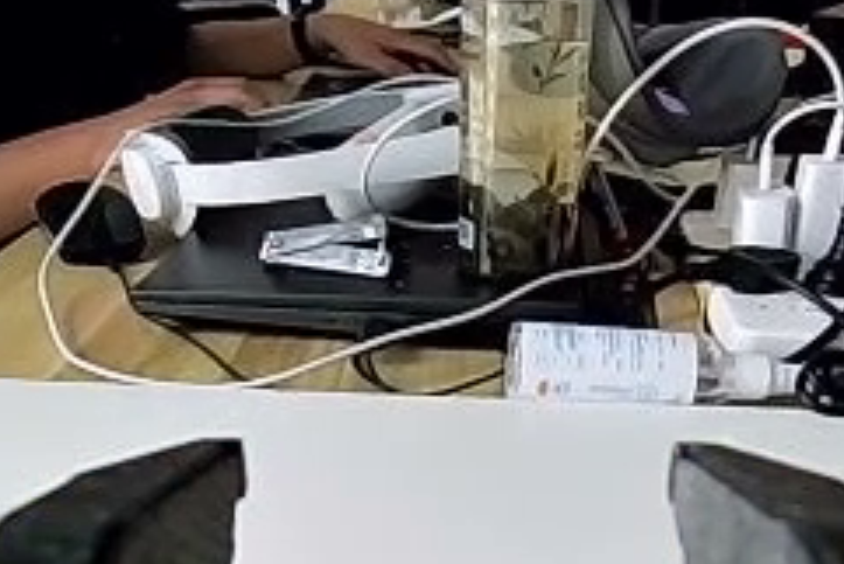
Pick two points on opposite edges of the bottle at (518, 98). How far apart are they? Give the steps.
Physical size ≈ 6.1 cm
Edges: (466, 98), (585, 100)
Size in the image = √((585 − 466)² + (100 − 98)²) = 119 px
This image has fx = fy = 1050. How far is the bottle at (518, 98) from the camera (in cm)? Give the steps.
Distance = focal length × physical size / size in the image = 1050 × 6.1 / 119 = 53.8 cm
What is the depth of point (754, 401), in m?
0.51
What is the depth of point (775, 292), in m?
0.58
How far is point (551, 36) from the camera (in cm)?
52.7
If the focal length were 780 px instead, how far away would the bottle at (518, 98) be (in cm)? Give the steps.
Distance = focal length × physical size / size in the image = 780 × 6.1 / 119 = 40.0 cm
